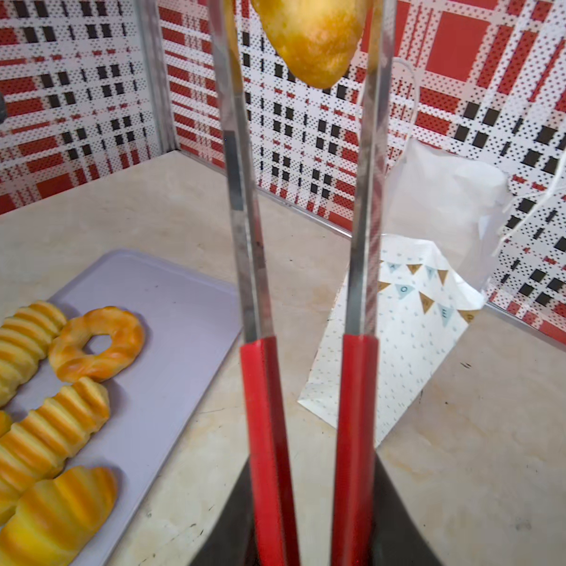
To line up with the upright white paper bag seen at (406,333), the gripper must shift right.
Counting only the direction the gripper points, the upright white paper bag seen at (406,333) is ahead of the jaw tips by 159 millimeters.
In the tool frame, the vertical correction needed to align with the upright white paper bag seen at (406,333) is 75 millimeters down.
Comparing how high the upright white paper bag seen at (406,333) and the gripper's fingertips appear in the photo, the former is higher.
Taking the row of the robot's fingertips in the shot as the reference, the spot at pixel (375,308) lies above it.
